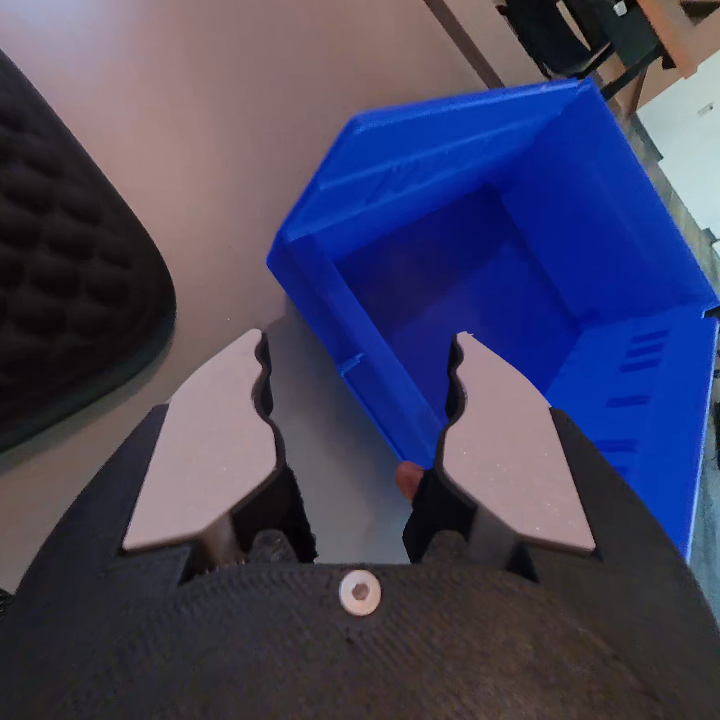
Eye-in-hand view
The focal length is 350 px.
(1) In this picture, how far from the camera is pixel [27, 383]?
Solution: 11.7 cm
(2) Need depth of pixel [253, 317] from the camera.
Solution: 18.3 cm
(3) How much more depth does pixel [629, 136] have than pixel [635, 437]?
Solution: 303.1 cm
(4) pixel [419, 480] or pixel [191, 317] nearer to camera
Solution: pixel [419, 480]
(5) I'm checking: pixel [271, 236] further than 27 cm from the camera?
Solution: no
